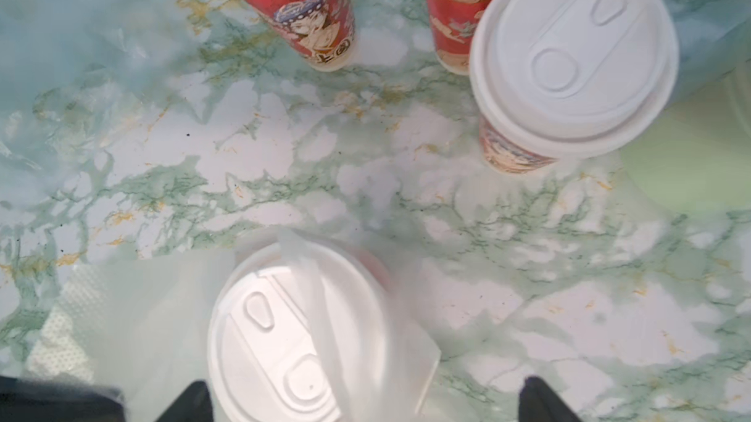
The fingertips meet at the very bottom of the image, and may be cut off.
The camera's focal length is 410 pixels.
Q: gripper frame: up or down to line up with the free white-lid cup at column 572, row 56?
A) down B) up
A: B) up
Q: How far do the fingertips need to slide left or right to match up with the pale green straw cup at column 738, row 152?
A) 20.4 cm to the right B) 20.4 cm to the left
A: A) 20.4 cm to the right
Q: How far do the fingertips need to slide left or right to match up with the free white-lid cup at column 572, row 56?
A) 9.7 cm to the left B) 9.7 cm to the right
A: B) 9.7 cm to the right
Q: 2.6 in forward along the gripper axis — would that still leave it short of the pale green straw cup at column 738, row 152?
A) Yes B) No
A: A) Yes
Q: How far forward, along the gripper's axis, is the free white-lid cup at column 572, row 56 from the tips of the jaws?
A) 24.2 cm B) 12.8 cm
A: B) 12.8 cm
